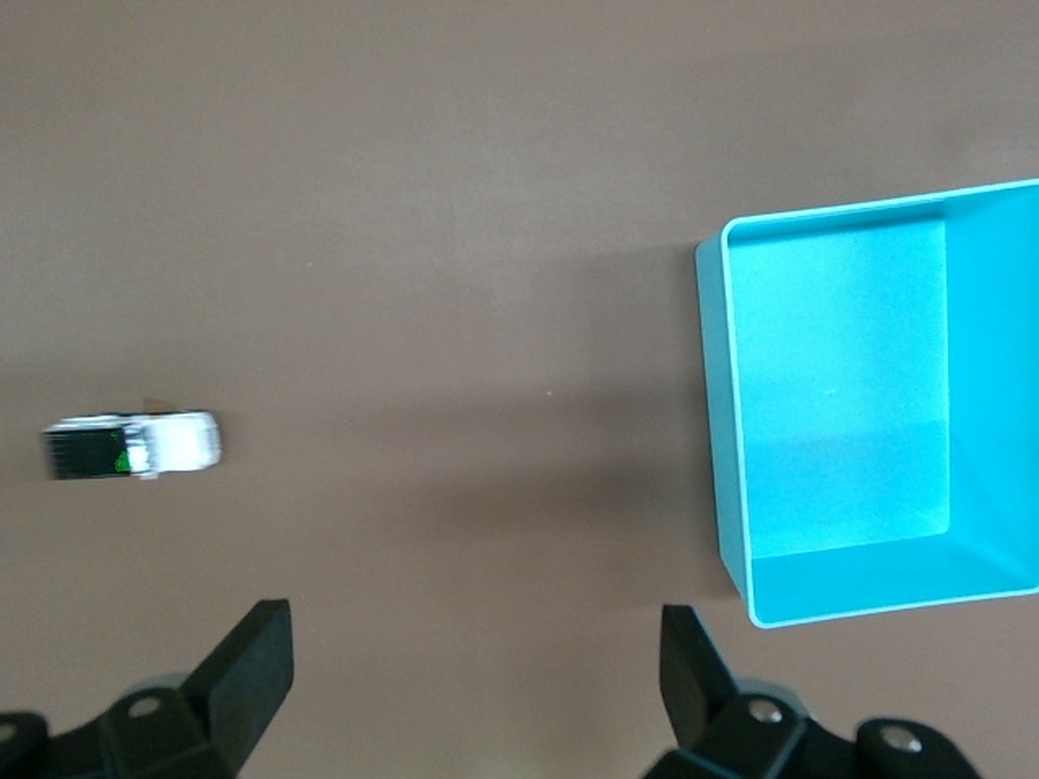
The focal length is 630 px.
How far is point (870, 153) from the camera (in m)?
0.534
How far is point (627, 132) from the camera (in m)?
0.528
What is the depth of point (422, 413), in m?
0.563
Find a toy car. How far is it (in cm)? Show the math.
Position in the image: (103, 445)
Endpoints: (131, 414), (133, 474)
Size in pixels = √((133 − 131)² + (474 − 414)²) = 60 px
Real size ≈ 5.0 cm
Depth = focal length × real size ÷ size in pixels = 630 × 5.0 ÷ 60 = 52.5 cm
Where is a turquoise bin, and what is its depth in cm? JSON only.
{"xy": [870, 328], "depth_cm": 56.0}
